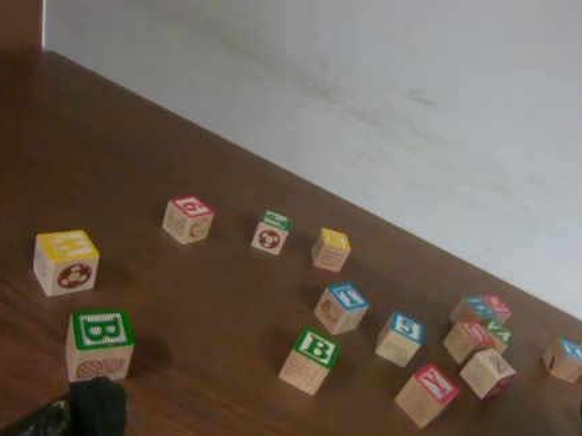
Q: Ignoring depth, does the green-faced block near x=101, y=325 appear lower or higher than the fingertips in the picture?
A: Higher
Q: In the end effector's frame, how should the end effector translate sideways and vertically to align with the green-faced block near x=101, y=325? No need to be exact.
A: Left: 140 millimetres / down: 84 millimetres
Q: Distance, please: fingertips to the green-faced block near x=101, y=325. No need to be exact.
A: About 213 millimetres
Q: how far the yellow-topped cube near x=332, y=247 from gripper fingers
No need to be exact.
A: About 356 millimetres
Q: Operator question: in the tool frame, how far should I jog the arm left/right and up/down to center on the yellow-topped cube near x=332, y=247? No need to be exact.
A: Left: 8 millimetres / down: 130 millimetres
